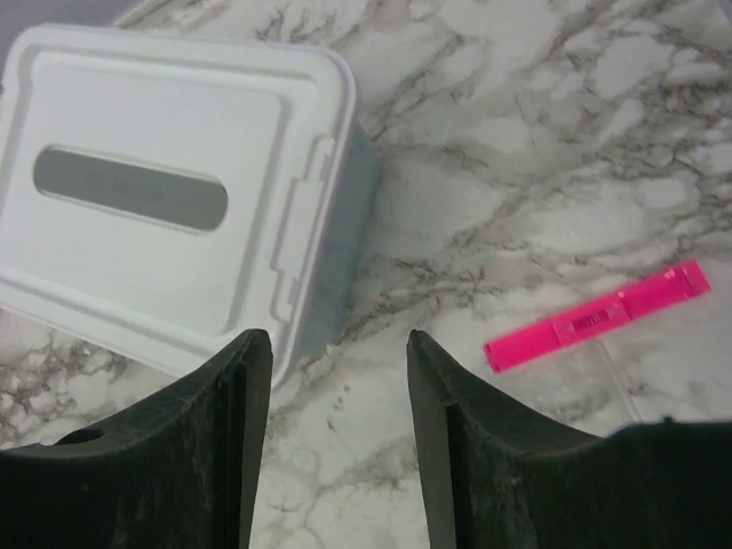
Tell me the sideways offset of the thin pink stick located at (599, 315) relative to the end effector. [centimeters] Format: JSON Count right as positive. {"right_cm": 18.3}
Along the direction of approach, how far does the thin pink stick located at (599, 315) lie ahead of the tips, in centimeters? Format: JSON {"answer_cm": 12.8}
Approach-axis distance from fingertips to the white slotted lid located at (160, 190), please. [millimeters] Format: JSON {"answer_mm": 166}
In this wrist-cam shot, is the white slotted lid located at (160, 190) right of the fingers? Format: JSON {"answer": false}
